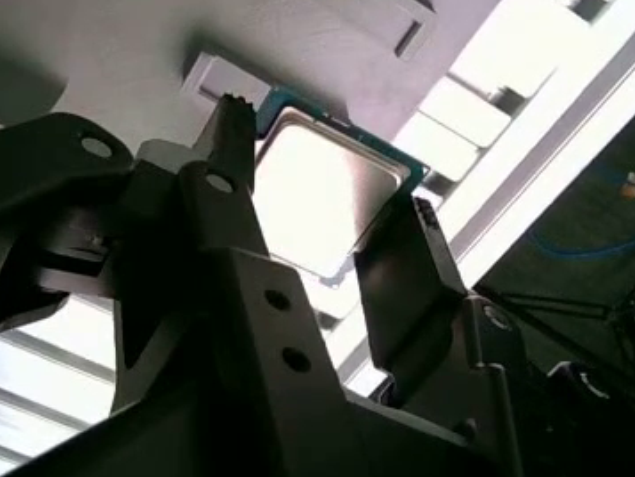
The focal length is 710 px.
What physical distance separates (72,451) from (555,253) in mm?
1369

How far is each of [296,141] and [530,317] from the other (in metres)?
1.176

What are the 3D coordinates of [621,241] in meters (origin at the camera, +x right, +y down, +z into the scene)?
(0.560, 0.005, 1.339)

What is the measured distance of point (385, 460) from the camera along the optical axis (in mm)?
83

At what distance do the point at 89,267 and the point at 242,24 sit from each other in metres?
0.137

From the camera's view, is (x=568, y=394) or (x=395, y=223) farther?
(x=395, y=223)

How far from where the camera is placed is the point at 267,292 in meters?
0.089

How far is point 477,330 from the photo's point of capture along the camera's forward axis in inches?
4.64

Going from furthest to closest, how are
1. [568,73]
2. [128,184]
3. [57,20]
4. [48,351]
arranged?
[48,351] → [568,73] → [57,20] → [128,184]

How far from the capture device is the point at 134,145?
250 millimetres

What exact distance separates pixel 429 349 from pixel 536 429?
0.132ft

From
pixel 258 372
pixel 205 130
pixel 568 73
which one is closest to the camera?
pixel 258 372

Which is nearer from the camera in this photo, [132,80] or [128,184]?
[128,184]

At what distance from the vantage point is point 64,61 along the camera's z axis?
23.1cm

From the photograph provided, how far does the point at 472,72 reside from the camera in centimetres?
24.9

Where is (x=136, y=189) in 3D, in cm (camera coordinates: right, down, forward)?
(-3.0, -0.8, 11.3)

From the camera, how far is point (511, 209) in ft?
0.921

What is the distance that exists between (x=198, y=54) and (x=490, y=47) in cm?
9.9

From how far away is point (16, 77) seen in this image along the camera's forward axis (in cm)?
22.8

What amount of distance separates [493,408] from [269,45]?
0.540ft

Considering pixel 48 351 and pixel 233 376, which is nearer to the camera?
pixel 233 376

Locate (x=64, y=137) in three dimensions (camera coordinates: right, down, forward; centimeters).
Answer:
(-3.9, -1.5, 10.6)

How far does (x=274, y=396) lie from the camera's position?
2.91 inches
